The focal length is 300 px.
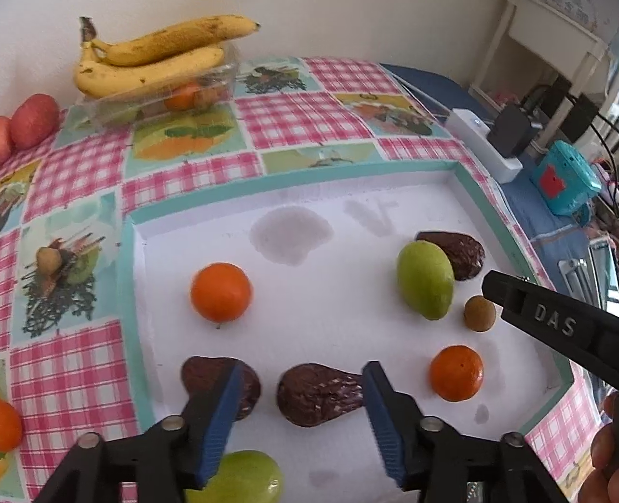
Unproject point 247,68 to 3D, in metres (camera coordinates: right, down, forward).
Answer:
(-0.086, -0.268, 0.364)

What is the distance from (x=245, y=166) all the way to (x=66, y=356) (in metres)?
0.205

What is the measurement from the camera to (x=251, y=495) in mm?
97

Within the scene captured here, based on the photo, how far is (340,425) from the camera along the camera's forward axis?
14.8 cm

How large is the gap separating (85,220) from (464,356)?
300 millimetres

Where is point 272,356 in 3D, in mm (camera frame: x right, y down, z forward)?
(-22, 61, 166)

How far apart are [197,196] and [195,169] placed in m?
0.058

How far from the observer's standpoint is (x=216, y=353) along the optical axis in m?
0.161

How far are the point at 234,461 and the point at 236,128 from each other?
276 mm

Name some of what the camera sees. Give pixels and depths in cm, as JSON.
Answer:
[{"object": "dark wrinkled fruit", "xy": [319, 401], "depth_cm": 13.0}]

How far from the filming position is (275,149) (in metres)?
0.255

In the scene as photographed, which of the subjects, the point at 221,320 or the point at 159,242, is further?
the point at 159,242

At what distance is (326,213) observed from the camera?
0.747 feet

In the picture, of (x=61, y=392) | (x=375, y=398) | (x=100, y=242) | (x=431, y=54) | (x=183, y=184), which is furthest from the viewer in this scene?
(x=431, y=54)

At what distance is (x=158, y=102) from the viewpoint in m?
0.264

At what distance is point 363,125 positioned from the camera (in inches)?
11.61

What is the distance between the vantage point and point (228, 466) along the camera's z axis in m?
0.106

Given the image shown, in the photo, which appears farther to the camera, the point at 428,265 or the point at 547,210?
the point at 547,210
